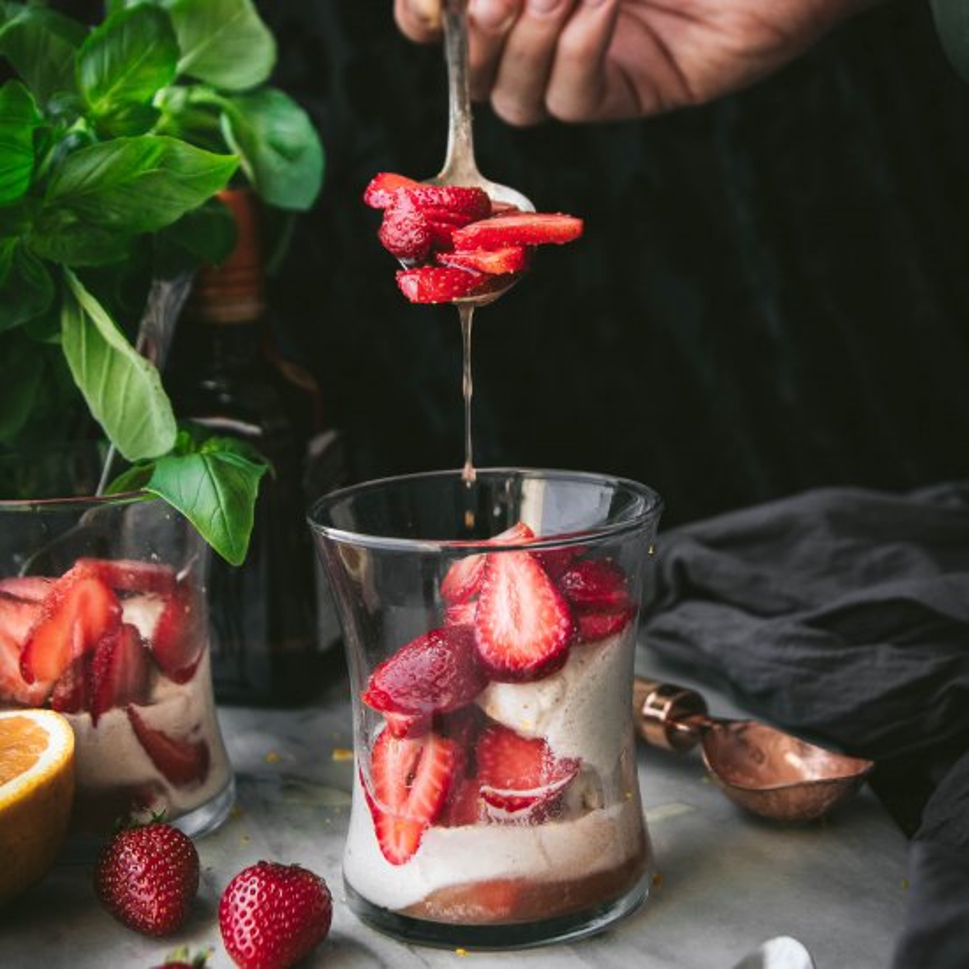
At what distance from the camera does the dark glass bottle appear, in m? No need to be exact. -> 0.73 m
At what distance from the camera does the clear drinking glass at <490, 702> appear, in m? No need to be exact. -> 0.56 m
At what distance from the camera does the whole strawberry at <148, 878> appear, in m? No need to be exact. -> 0.58 m
At what distance from the camera does the copper scoop appear, in m? No need to be exact. -> 0.66 m
How big is the clear drinking glass at <490, 702> along its longest side, in m? No need to be exact. -> 0.12 m
The clear drinking glass at <490, 702> width, in m? No need to be exact. -> 0.07 m
